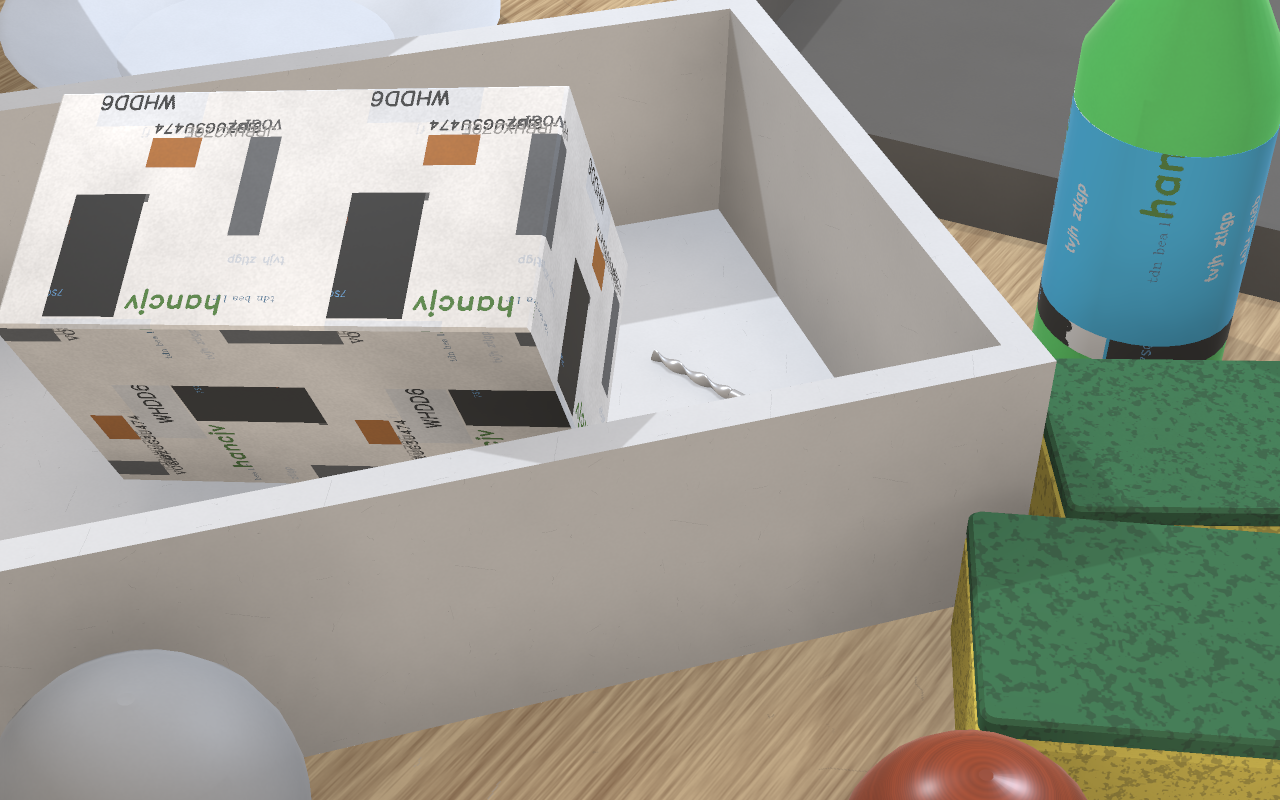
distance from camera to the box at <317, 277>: 0.472 metres
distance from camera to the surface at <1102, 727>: 0.448 metres
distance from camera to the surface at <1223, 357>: 0.623 metres
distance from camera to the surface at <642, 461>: 0.468 metres
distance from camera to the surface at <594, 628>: 0.495 metres
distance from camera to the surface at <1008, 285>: 0.650 metres
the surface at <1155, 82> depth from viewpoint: 0.542 metres
